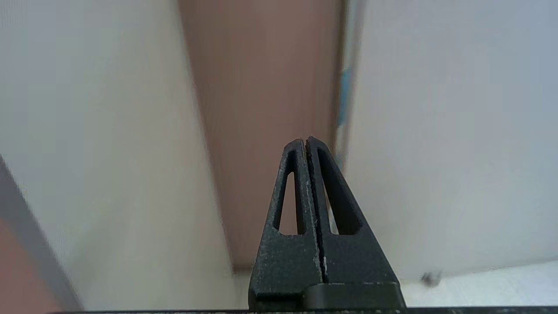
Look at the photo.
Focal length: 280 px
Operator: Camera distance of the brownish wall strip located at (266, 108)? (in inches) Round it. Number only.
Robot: 26
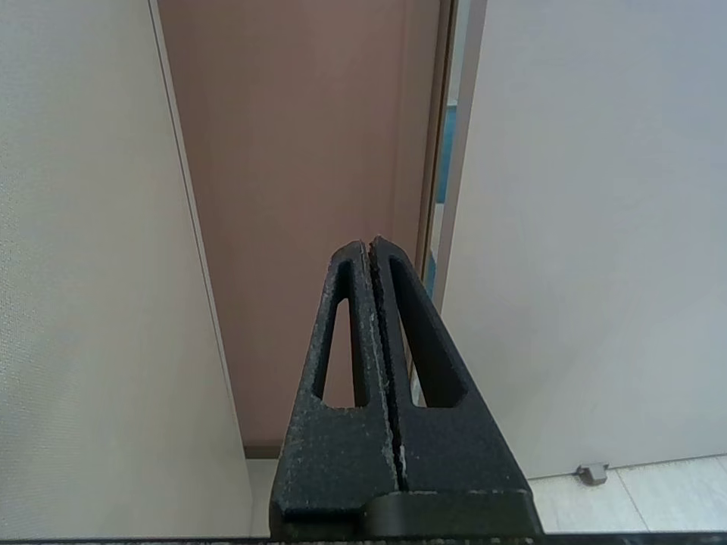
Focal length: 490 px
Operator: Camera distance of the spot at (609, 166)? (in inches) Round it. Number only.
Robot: 22
